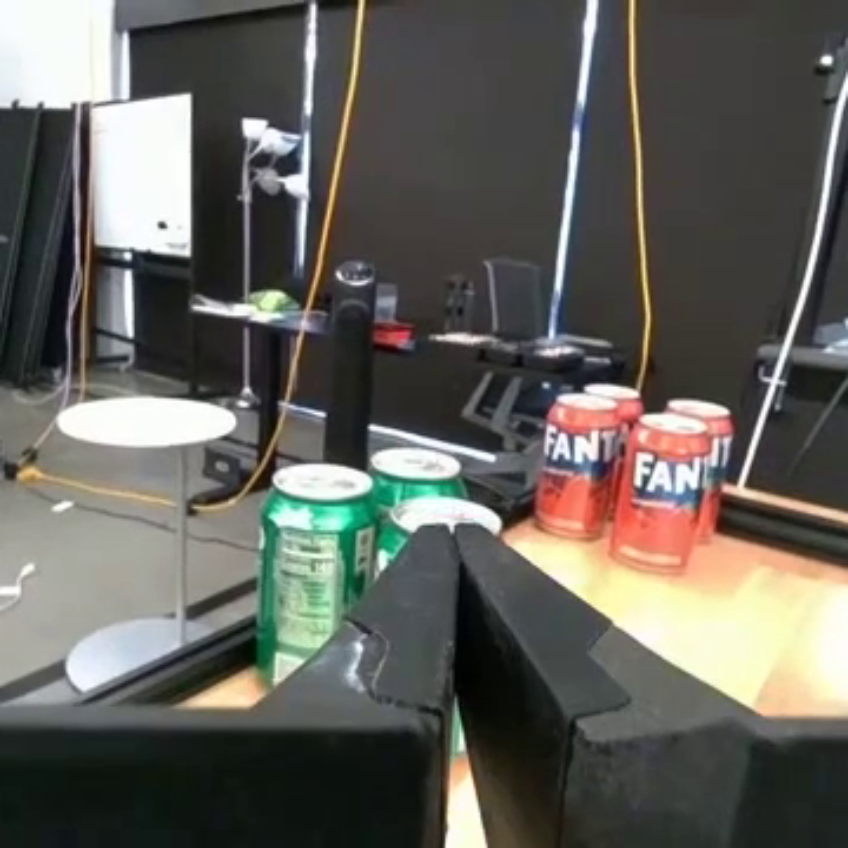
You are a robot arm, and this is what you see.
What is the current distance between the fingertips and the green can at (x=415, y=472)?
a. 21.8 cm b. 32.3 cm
b
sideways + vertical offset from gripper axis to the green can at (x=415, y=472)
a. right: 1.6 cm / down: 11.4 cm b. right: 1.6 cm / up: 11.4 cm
a
